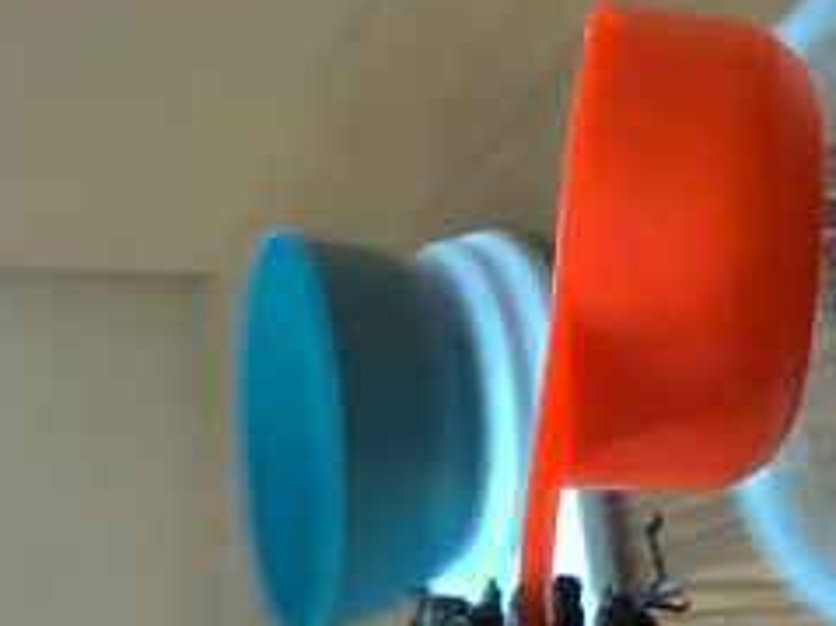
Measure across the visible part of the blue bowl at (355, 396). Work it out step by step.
Real size ≈ 13.6 cm
Edge pixels: (360, 250), (360, 617)
Apparent size = 617 - 250 = 367 px
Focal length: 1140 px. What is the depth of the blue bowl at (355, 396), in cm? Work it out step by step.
Depth = focal length * real size / apparent size = 1140 * 13.6 / 367 = 42.2 cm
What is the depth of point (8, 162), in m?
0.878
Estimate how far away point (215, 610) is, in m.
1.144
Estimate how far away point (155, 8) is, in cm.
69.8
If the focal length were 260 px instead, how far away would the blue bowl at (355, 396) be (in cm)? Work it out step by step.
Depth = focal length * real size / apparent size = 260 * 13.6 / 367 = 9.6 cm
